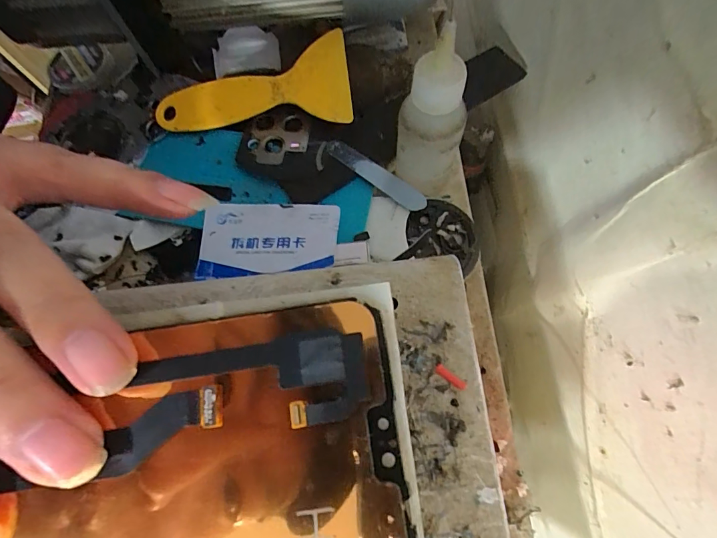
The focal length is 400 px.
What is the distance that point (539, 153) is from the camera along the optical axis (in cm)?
29.0

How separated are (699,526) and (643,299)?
0.099m

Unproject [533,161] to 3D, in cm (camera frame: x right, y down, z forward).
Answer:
(13.1, -8.0, 30.0)

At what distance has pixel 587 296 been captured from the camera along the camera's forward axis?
0.236 meters

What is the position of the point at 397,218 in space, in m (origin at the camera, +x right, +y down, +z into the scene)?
(0.025, -0.032, 0.251)

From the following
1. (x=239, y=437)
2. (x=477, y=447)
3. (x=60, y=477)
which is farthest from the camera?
(x=239, y=437)

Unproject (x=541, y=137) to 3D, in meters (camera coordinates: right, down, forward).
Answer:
(0.132, -0.095, 0.289)

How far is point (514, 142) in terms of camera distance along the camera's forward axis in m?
0.328

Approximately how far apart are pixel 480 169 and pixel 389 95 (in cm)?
13.8

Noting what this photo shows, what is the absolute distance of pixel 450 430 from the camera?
146 mm

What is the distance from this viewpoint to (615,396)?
0.731 ft

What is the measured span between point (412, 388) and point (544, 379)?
0.702 ft

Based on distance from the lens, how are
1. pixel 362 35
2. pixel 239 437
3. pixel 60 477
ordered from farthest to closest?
pixel 362 35, pixel 239 437, pixel 60 477

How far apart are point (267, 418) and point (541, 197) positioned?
0.241 metres

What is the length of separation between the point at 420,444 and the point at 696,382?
123 millimetres

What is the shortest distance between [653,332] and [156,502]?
25.3 cm

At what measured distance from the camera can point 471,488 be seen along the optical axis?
0.465ft

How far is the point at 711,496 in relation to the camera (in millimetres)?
165

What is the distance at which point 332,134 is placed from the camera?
0.845ft

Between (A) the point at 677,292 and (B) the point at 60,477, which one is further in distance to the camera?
(A) the point at 677,292

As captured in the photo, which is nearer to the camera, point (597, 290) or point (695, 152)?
point (695, 152)

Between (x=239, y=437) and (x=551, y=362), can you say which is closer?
(x=239, y=437)

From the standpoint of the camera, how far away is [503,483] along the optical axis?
0.685ft
